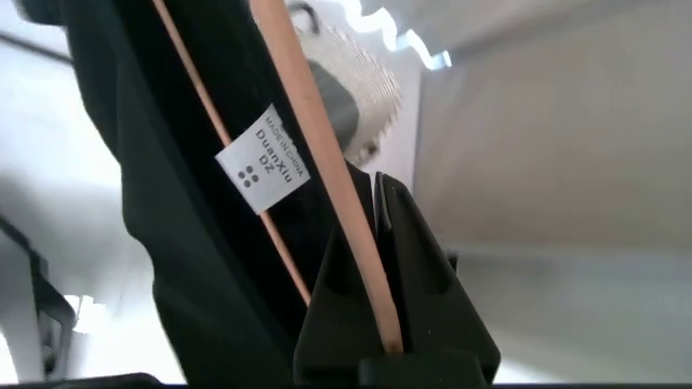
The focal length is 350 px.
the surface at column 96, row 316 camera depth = 86.3 cm.
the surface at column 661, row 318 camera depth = 89.5 cm.
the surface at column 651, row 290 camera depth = 92.0 cm.
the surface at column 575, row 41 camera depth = 113.6 cm.
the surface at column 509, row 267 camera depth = 123.5 cm.
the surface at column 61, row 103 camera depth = 86.0 cm.
